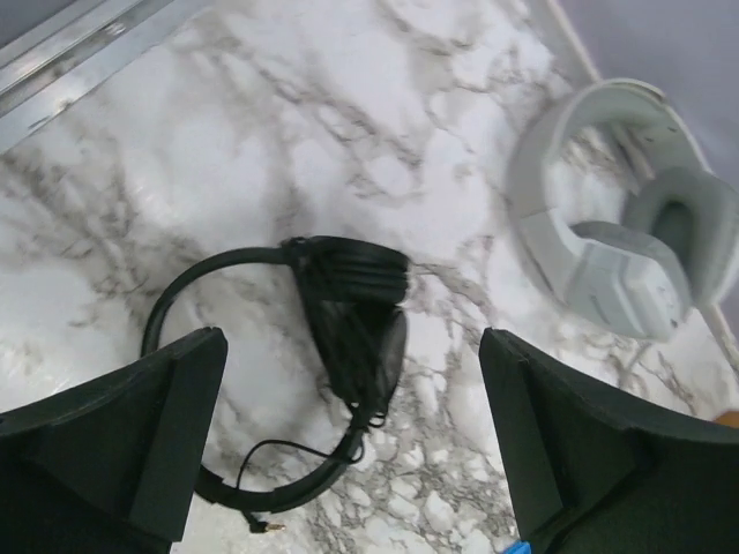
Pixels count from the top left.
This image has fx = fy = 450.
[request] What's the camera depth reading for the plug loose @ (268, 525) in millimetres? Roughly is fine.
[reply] Depth: 311 mm.
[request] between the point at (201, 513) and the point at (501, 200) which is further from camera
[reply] Looks like the point at (501, 200).
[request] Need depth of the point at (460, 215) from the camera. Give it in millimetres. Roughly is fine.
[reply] That's 356 mm.
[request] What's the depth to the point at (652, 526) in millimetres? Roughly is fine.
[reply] The depth is 63 mm.
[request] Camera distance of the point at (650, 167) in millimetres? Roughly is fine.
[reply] Estimated at 427 mm.
